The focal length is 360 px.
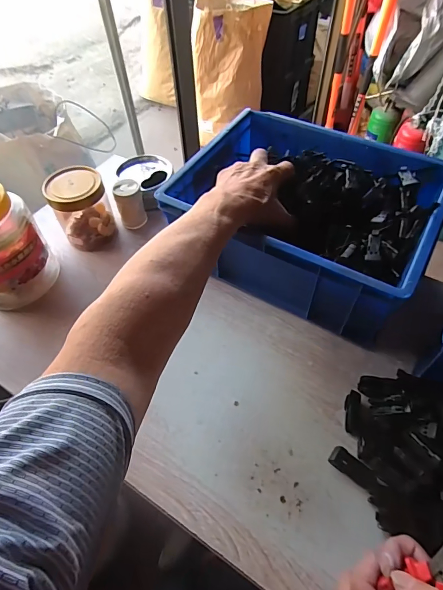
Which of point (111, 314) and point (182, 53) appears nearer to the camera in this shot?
point (111, 314)

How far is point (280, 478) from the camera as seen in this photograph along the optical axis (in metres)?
0.398

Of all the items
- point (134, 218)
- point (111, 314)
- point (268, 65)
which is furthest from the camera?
point (268, 65)

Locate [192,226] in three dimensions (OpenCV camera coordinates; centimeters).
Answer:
(-3.0, -7.1, 37.5)

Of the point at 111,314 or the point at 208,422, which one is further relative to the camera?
the point at 208,422

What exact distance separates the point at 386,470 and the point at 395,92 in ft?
5.106

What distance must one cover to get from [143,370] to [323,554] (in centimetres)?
26.4

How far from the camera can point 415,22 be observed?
1.316m

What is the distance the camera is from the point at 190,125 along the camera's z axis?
1.081 meters

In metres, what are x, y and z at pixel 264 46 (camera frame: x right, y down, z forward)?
(0.202, -1.165, 1.701)

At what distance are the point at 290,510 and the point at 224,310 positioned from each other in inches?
10.28

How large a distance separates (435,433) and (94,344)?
0.357 metres

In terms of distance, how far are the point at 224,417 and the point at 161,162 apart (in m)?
0.465

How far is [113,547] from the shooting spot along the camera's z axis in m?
0.956

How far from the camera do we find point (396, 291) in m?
0.382

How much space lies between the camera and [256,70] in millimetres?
1734

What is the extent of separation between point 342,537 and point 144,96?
2600 mm

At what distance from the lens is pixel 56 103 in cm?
115.9

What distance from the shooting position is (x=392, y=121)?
5.129 feet

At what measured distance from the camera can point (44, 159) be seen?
1048 mm

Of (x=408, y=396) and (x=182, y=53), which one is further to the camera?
(x=182, y=53)

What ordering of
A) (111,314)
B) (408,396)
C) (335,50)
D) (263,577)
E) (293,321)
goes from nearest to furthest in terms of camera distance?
1. (111,314)
2. (263,577)
3. (408,396)
4. (293,321)
5. (335,50)

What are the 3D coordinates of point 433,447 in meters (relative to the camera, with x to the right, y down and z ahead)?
(0.217, 0.157, 0.373)
